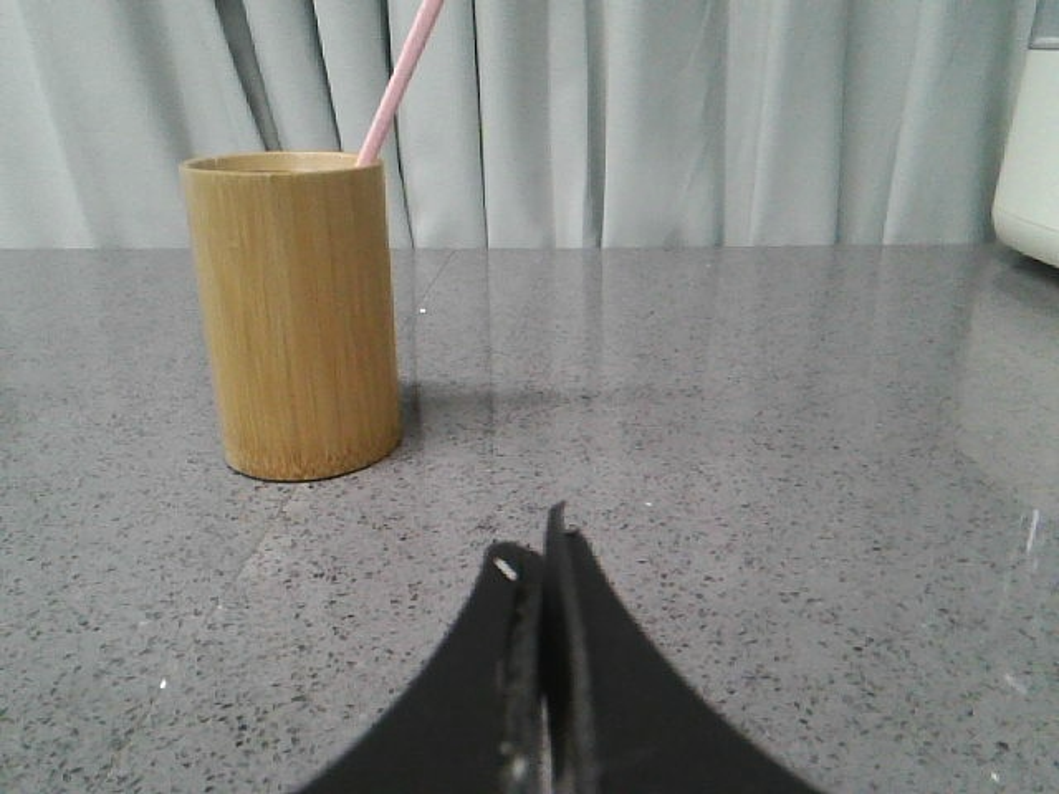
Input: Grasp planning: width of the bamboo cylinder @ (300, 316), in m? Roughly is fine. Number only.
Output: 0.08
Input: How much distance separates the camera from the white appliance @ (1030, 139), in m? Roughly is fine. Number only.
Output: 0.60
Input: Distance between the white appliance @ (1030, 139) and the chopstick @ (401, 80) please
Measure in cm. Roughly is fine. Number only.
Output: 50
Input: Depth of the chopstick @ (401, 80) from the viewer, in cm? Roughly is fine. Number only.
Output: 33
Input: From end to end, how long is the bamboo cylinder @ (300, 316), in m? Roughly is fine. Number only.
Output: 0.15
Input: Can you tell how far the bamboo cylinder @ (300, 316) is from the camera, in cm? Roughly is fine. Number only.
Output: 32
